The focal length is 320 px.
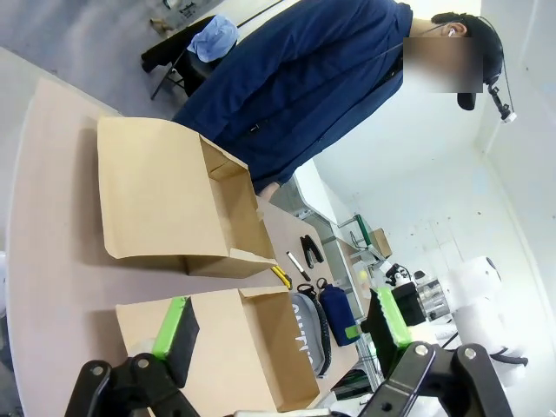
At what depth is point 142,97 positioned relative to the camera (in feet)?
6.075

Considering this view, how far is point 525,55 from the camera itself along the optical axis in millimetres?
1721

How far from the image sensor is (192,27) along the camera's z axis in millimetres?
1830

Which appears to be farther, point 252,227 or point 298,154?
point 298,154

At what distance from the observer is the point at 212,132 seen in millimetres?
779

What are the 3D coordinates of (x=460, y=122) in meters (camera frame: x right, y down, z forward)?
(1.965, -0.979, 2.895)

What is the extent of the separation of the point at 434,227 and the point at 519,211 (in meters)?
1.023

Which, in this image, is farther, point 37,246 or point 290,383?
point 290,383

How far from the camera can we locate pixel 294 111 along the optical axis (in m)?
0.782

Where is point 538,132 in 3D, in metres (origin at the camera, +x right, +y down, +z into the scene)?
(2.227, -0.691, 1.969)

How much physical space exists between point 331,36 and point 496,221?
3.248 meters

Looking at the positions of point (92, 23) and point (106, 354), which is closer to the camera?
point (106, 354)

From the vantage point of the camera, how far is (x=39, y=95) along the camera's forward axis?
34.0cm

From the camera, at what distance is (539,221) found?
2343mm

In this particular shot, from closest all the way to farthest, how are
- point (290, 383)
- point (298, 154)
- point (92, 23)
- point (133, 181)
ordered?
point (133, 181), point (290, 383), point (298, 154), point (92, 23)

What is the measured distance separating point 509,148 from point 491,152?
0.400 meters

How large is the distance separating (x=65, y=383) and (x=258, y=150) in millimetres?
736

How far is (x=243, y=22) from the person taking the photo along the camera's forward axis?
2702 millimetres

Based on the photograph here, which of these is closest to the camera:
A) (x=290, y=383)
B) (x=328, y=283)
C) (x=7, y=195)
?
(x=7, y=195)

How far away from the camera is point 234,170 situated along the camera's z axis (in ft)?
2.301

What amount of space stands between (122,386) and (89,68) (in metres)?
1.938

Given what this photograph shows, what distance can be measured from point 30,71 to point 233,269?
488 millimetres

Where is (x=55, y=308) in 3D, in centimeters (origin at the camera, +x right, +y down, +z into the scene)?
(-24.3, 10.4, 27.1)
